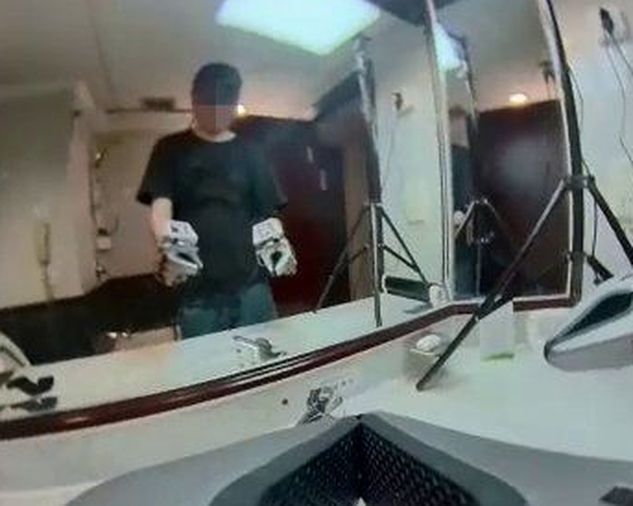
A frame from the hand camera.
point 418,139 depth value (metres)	1.018
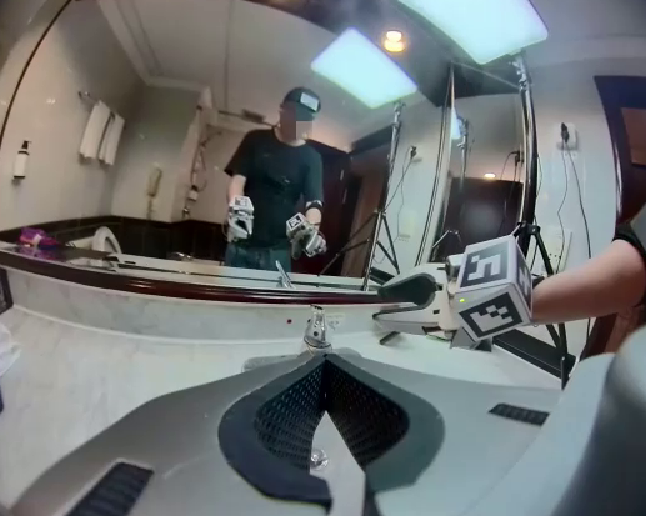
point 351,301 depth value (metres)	0.489
